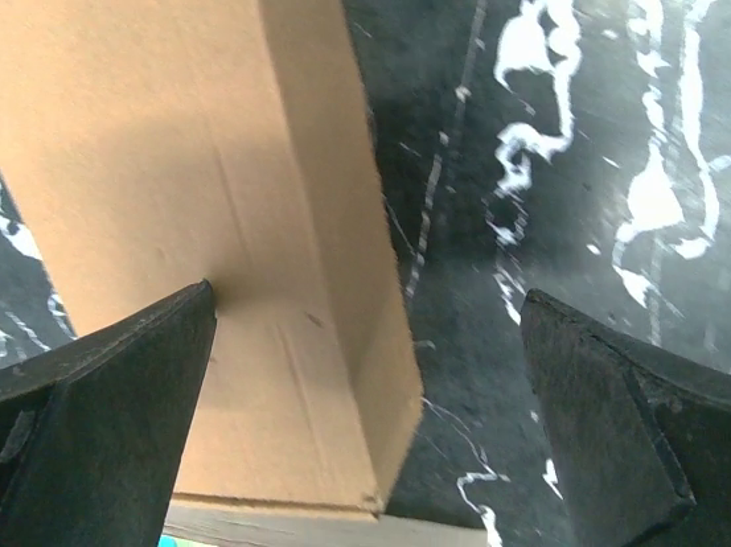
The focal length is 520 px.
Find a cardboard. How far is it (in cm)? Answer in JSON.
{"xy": [159, 78], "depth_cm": 12.3}
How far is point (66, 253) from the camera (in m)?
0.153
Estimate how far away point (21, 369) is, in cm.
8.6
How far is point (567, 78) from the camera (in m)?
0.148
